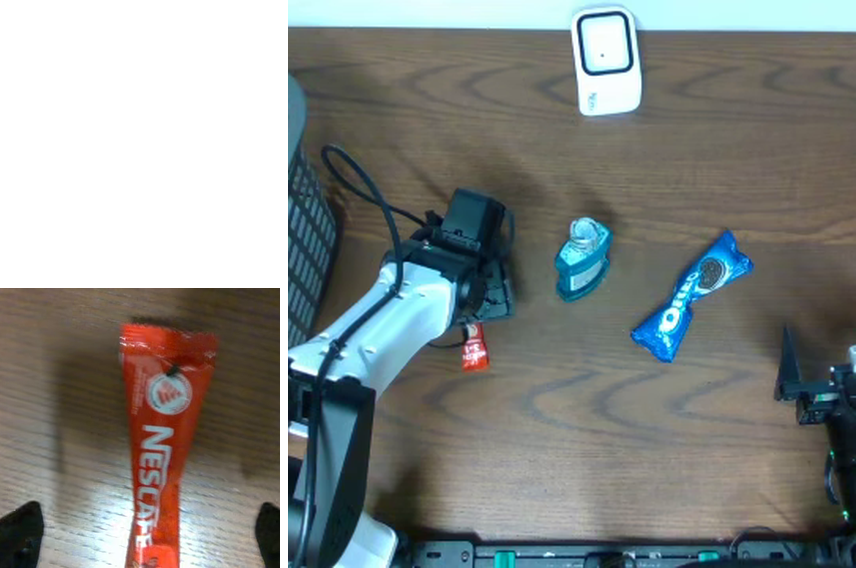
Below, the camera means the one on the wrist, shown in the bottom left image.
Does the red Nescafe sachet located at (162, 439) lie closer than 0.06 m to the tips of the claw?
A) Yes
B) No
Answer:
A
